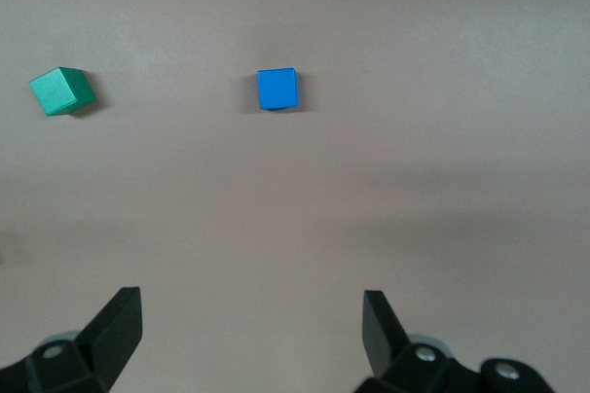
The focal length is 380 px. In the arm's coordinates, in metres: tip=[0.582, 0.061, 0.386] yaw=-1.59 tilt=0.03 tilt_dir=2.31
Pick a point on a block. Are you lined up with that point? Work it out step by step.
Block: at (62, 91)
Spot straight below the gripper: (277, 165)
Gap right in the image: about -0.274 m
Gap up in the image: about 0.107 m
Image right, in the arm's axes = (cos(yaw), sin(yaw)) = (cos(-1.59), sin(-1.59)) = (-0.019, -1.000)
Image up, in the arm's axes = (-sin(yaw), cos(yaw)) = (1.000, -0.019)
Move = gap right * image right + gap up * image up = -0.274 * (-0.019, -1.000) + 0.107 * (1.000, -0.019) = (0.112, 0.272) m
Target = tip + move = (0.582, 0.061) + (0.112, 0.272) = (0.694, 0.333) m
Length of the move = sqrt(0.112^2 + 0.272^2) = 0.294 m
Lined up (within 0.02 m)? 0.294 >= 0.02, so no
